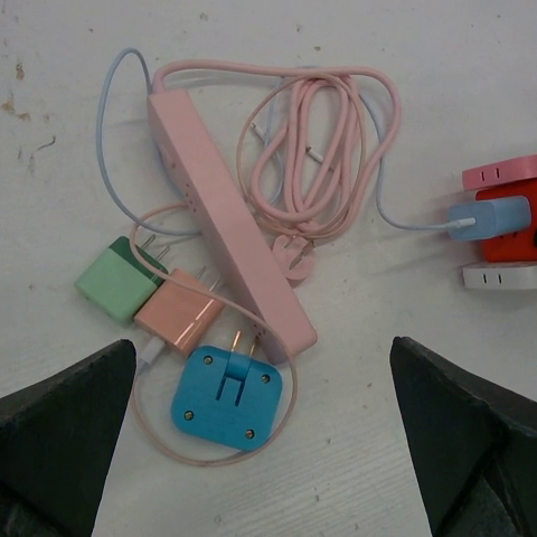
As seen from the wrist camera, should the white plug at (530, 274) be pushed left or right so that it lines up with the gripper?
left
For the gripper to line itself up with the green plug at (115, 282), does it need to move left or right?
left
